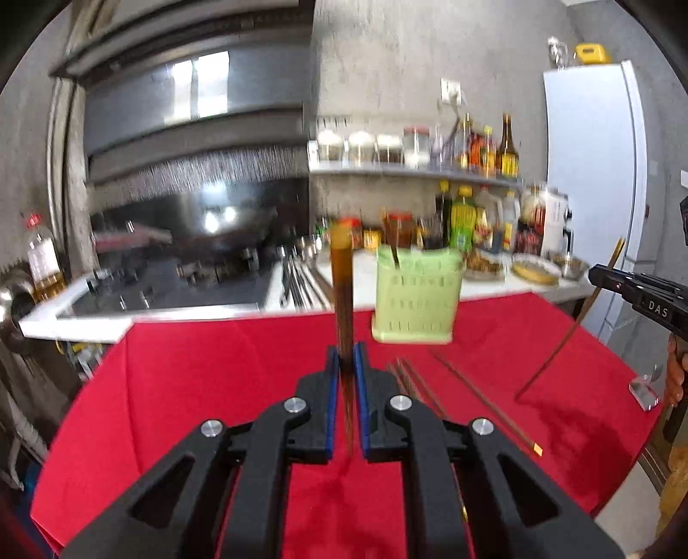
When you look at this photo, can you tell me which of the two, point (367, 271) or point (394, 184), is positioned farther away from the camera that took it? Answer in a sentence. Checking point (367, 271) against point (394, 184), the farther from the camera turns out to be point (394, 184).
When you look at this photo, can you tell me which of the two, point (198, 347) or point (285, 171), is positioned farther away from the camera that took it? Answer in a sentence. Checking point (198, 347) against point (285, 171), the farther from the camera turns out to be point (285, 171).
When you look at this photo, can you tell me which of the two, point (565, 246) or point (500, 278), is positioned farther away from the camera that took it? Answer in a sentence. Checking point (565, 246) against point (500, 278), the farther from the camera turns out to be point (565, 246).
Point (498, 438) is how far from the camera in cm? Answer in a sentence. The distance between the lens and point (498, 438) is 5.4 cm.
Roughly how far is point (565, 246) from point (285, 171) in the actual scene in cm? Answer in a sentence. distance from point (565, 246) to point (285, 171) is roughly 111.2 cm
